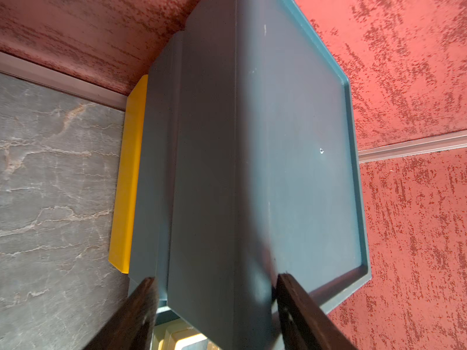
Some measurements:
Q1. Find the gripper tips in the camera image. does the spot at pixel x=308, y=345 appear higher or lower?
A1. Lower.

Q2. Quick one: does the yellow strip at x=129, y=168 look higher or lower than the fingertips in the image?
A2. Higher.

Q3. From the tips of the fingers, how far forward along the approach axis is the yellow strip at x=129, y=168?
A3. About 0.135 meters.

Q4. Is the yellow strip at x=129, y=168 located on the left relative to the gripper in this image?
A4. Yes.

